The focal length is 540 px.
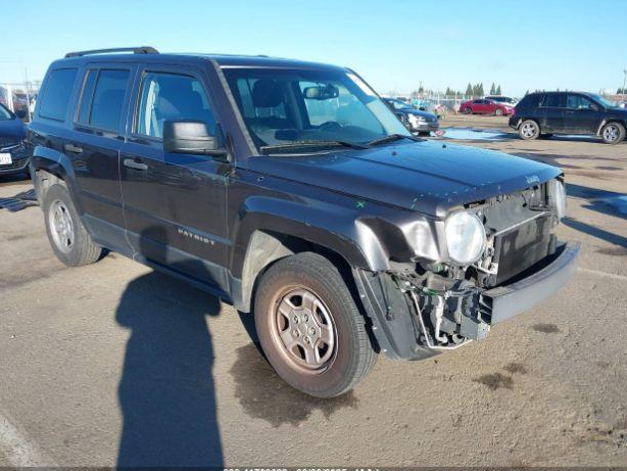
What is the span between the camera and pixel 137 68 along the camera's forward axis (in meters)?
4.26

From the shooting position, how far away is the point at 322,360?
3.28 meters

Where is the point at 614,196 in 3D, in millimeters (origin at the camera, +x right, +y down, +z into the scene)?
(5171, -668, 9246)

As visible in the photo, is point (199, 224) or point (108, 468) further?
point (199, 224)

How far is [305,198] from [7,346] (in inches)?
104

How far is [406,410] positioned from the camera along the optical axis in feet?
10.5

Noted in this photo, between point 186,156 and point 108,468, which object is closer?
point 108,468

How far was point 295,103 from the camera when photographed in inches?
157

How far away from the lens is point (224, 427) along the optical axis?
3060 millimetres

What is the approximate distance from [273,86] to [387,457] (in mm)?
2598

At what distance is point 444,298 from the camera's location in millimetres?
2755

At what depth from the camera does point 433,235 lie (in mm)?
2700

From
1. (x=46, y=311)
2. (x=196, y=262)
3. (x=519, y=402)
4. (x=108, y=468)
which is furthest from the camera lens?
(x=46, y=311)

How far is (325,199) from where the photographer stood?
2.96 metres

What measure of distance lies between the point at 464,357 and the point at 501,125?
30.0 m

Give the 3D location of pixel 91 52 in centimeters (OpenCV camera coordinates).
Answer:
(-219, -180, 529)

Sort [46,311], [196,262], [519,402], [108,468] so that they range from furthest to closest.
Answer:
[46,311], [196,262], [519,402], [108,468]

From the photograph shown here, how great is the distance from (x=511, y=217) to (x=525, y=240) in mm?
191

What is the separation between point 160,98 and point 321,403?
2.53 m

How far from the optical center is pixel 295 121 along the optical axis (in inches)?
151

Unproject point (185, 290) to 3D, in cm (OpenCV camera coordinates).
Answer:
(-119, 51, 497)

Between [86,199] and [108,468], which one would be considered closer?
[108,468]

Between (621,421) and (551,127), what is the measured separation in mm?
18864
